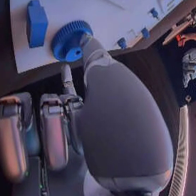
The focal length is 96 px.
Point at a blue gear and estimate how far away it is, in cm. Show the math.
Position in the image: (72, 40)
Edges: (60, 61), (80, 20)
Size in the image = √((80 - 60)² + (61 - 20)²) = 46 px
Real size ≈ 5.4 cm
Distance = focal length × real size / size in the image = 96 × 5.4 / 46 = 11.3 cm
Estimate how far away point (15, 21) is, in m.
0.060
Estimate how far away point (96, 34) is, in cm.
15.7
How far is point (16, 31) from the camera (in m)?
0.068
